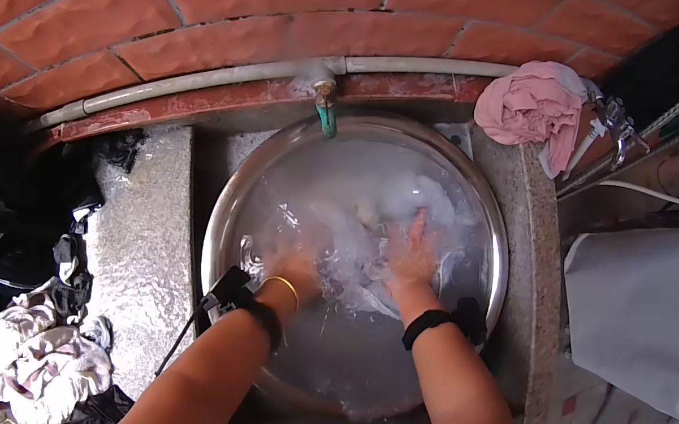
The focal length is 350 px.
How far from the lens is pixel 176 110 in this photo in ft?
1.347

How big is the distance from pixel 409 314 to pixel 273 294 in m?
0.206

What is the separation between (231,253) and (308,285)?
0.128 meters

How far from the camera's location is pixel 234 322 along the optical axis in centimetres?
35.7

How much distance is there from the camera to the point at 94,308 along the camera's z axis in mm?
426

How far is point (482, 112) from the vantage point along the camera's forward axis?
17.76 inches

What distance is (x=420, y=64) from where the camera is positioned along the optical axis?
42.8 centimetres

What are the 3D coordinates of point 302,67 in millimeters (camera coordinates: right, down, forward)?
(-42, -181, 407)

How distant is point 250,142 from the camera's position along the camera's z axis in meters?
0.592

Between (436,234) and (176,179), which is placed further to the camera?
(436,234)

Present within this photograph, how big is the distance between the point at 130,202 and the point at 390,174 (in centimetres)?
42.1

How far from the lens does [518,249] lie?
50.7cm

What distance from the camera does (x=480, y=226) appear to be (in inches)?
21.63

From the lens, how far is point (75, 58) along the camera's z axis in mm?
286

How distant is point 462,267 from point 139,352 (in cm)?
53.9

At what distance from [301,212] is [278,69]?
0.736 feet

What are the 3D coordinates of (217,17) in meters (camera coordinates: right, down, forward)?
(-0.117, -0.199, 0.297)

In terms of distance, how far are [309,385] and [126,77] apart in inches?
20.32

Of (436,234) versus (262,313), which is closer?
(262,313)

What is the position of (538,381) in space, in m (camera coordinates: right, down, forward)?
(0.316, 0.251, 0.426)
